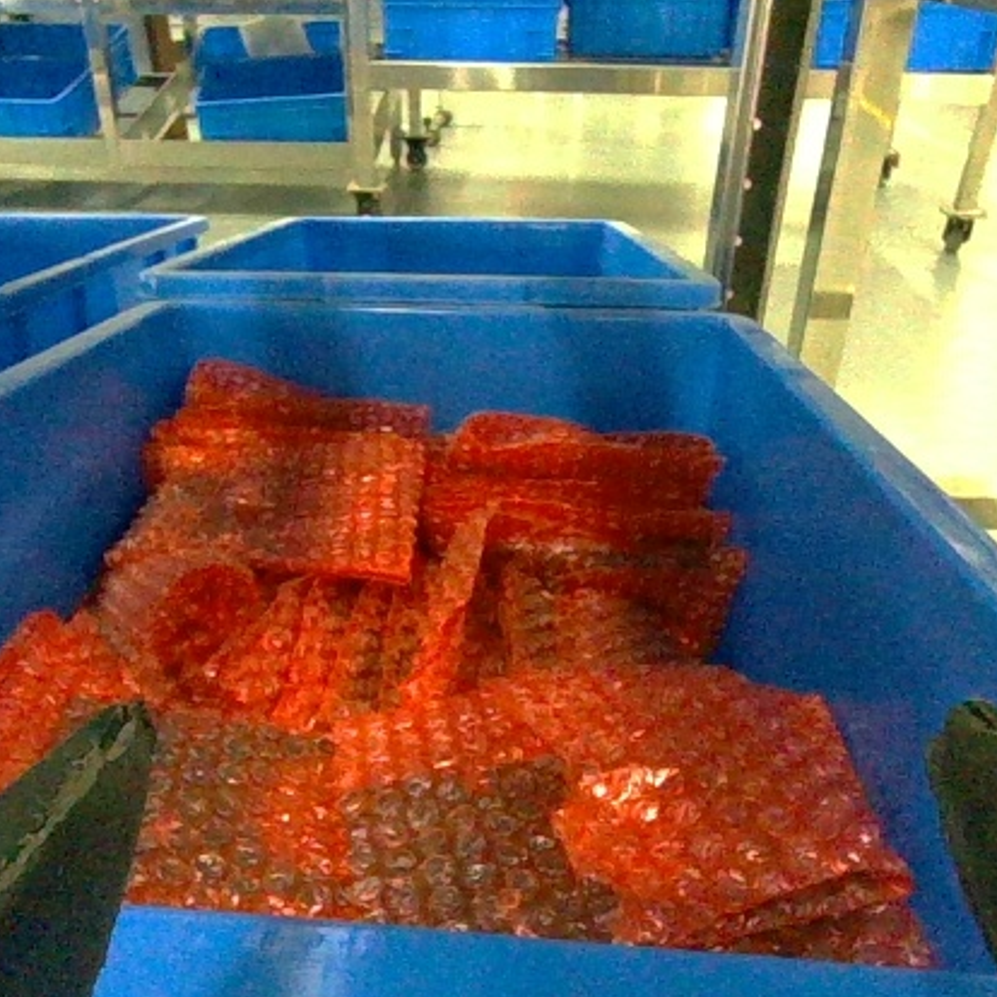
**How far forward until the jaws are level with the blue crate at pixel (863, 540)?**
188mm

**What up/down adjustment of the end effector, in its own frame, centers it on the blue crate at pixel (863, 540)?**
92mm down

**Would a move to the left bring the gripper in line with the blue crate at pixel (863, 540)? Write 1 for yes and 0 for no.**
0

